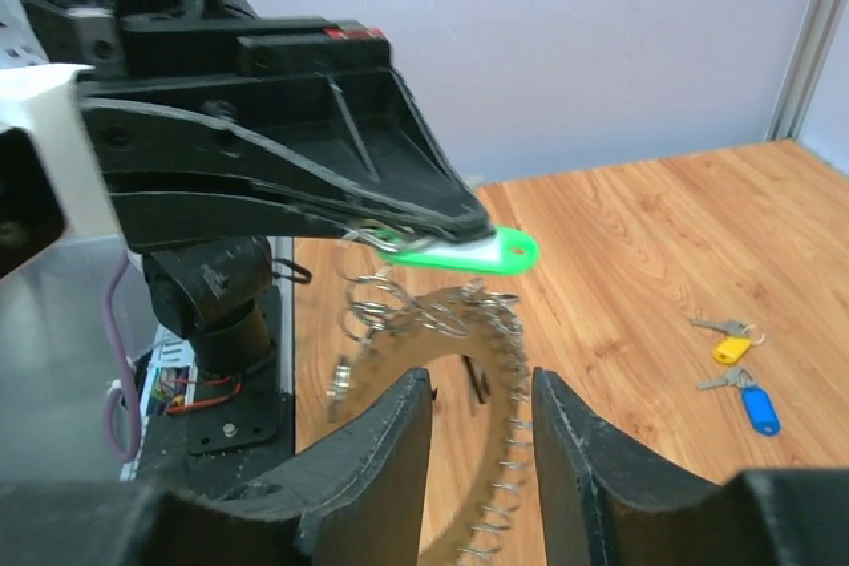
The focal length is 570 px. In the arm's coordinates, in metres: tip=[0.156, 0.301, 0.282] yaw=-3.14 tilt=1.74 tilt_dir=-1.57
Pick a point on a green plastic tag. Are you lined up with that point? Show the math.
Green plastic tag: at (501, 255)
Spot straight below the gripper: below the image
Gap right in the image ≈ 0.010 m
Gap up in the image ≈ 0.033 m
Image right, in the arm's axes = (cos(yaw), sin(yaw)) = (cos(-3.14), sin(-3.14)) = (-1.000, -0.002)
Image up, in the arm's axes = (-sin(yaw), cos(yaw)) = (0.002, -1.000)
Move = gap right * image right + gap up * image up = 0.010 * (-1.000, -0.002) + 0.033 * (0.002, -1.000) = (-0.010, -0.033) m
New position = tip + move = (0.156, 0.301) + (-0.010, -0.033) = (0.146, 0.268) m
Length of the move = sqrt((-0.010)^2 + (-0.033)^2) = 0.034 m
Lined up (within 0.02 m)? 0.034 >= 0.02, so no
